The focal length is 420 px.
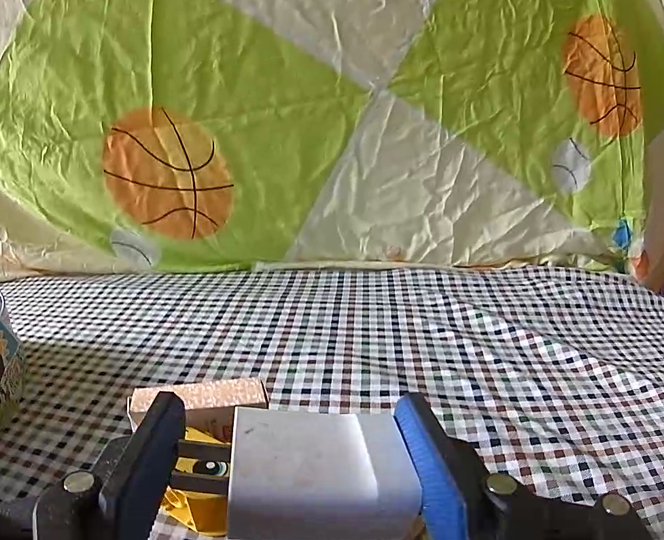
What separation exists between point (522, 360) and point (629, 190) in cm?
32.1

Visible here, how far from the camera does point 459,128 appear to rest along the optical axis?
17.06 inches

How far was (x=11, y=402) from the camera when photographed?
23.2 cm

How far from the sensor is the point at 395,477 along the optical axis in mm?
92

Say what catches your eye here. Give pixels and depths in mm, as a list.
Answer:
- white rectangular block [317,479]: 89 mm

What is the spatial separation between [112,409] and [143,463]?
0.719 feet

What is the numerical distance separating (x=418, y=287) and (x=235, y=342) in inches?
8.20

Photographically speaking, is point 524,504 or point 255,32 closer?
point 524,504

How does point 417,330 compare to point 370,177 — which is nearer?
point 417,330

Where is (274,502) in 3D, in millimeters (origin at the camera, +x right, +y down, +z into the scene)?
(-12, 53, 84)

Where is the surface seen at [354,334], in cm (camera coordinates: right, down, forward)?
(2.0, 5.6, 36.2)

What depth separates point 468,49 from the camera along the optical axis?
0.40m

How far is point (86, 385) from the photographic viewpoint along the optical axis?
276mm

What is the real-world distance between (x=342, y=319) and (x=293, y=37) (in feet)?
0.97

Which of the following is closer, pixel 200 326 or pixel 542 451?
pixel 542 451

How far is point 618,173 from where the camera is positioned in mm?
437

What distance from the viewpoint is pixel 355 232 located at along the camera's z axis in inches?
18.83

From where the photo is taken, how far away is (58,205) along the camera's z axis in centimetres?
44.3
